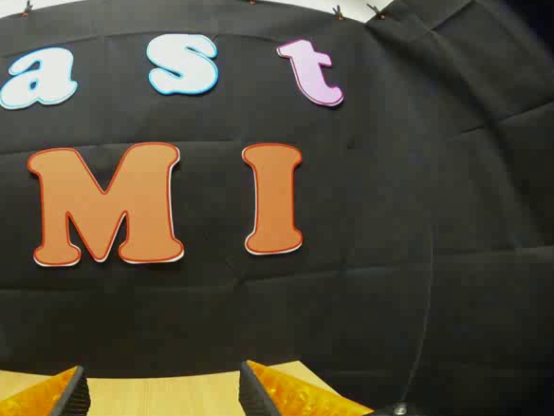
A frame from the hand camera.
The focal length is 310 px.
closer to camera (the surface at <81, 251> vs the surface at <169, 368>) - The surface at <81, 251>
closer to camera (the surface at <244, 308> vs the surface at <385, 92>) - The surface at <244, 308>
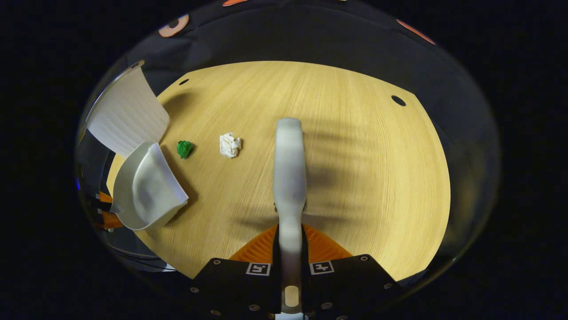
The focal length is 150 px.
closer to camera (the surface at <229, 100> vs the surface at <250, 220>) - The surface at <250, 220>
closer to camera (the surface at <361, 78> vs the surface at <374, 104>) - The surface at <374, 104>
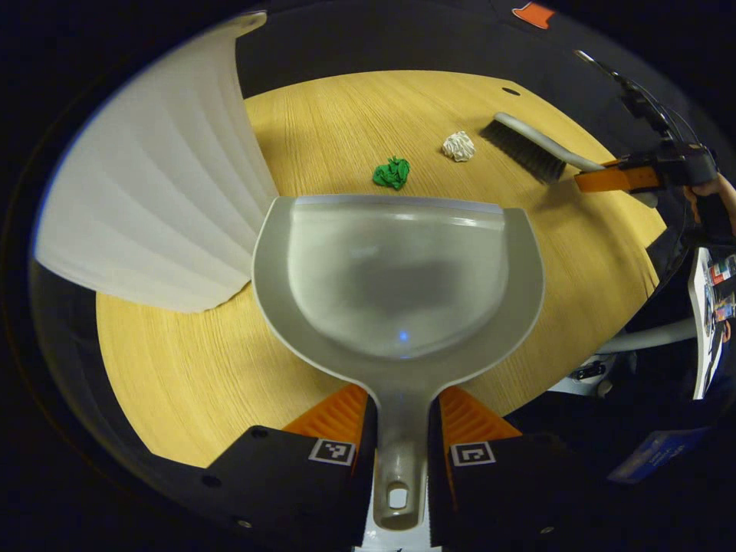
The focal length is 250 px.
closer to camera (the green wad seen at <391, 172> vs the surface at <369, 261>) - The surface at <369, 261>
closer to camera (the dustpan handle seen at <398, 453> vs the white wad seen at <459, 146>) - The dustpan handle
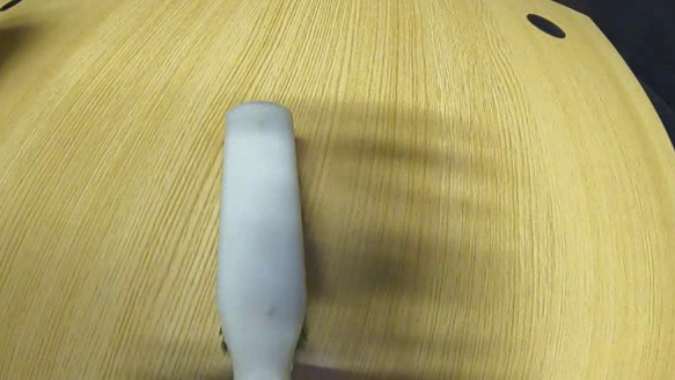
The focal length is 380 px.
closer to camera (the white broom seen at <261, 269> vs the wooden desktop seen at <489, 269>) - The white broom
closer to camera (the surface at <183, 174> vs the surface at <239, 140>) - The surface at <239, 140>
